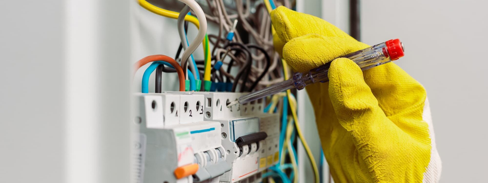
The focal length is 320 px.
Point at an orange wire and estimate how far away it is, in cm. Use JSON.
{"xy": [164, 59], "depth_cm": 30.3}
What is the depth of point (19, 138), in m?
0.186
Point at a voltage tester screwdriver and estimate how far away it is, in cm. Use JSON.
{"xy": [322, 70], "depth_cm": 30.5}
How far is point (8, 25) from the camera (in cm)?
18.9
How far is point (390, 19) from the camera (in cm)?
45.3
